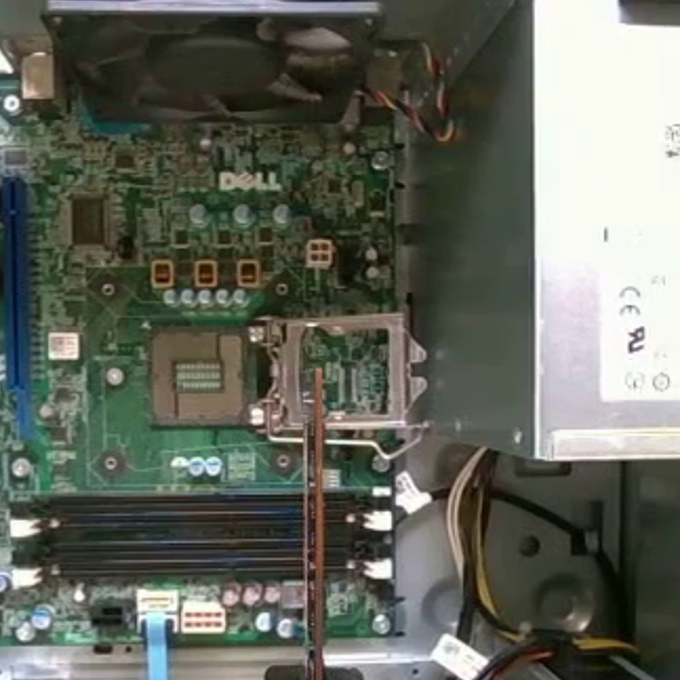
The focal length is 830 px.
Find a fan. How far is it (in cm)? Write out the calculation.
Pixel: (220, 22)
Edge pixels: (49, 22), (380, 22)
Span in the image = 380 − 49 = 331 px
Actual span ≈ 8.8 cm
Distance = focal length × actual span / span in the image = 830 × 8.8 / 331 = 22.1 cm
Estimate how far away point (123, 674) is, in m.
0.386
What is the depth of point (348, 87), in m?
0.274
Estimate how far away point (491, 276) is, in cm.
26.1
